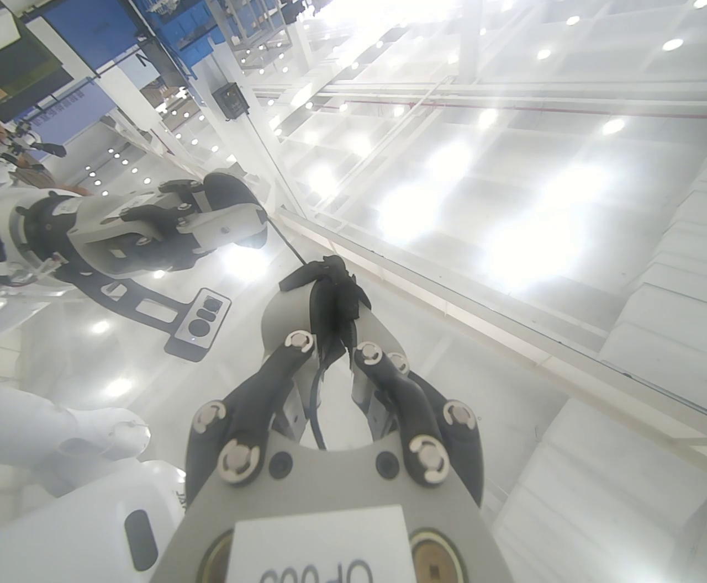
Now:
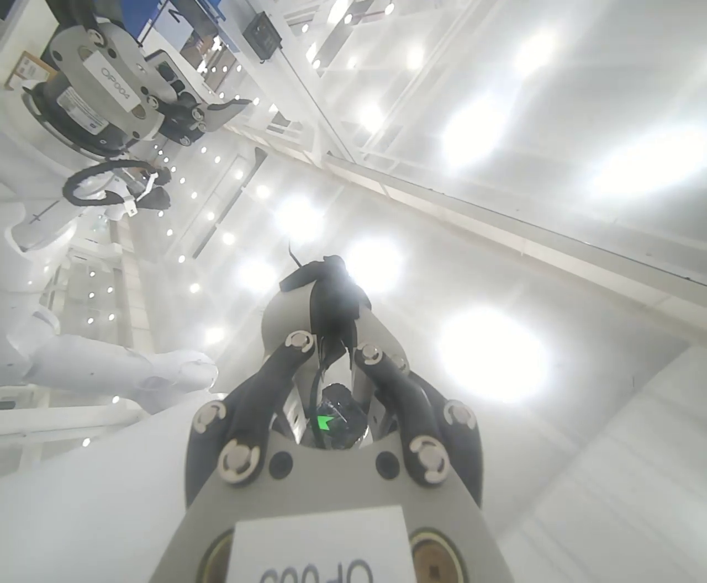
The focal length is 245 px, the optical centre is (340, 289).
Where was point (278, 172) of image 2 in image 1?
hidden
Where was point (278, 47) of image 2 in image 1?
[245, 112]
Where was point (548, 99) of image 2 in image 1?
[458, 197]
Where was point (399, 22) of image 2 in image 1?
[350, 119]
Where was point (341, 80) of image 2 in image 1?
[299, 150]
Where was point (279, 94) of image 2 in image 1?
[240, 149]
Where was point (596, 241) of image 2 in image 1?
[497, 308]
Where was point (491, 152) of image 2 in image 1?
[419, 228]
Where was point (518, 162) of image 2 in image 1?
[439, 239]
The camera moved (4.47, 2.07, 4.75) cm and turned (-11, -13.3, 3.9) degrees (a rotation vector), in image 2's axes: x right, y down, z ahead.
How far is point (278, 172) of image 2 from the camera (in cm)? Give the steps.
Same point in image 1: hidden, so can't triangulate
Estimated depth ≈ 569.2 cm
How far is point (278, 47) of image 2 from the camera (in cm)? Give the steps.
Same point in image 1: (245, 112)
Lens distortion: small
With the camera's turn undone = (245, 112) rotated by (11, 13.3, -3.9) degrees = (281, 52)
Parallax in y = 52 − 47 = 5 px, too small to triangulate
Estimated depth ≈ 438.3 cm
